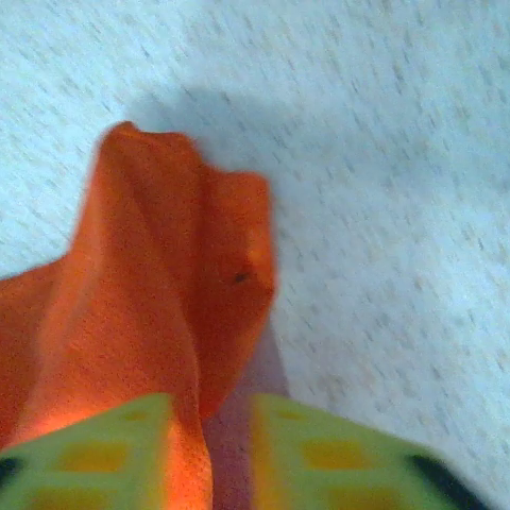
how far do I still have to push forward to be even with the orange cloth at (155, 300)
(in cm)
8.1

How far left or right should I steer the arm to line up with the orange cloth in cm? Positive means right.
-2.2

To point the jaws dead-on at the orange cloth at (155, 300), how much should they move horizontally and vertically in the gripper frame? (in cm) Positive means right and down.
(-2.2, 2.1)

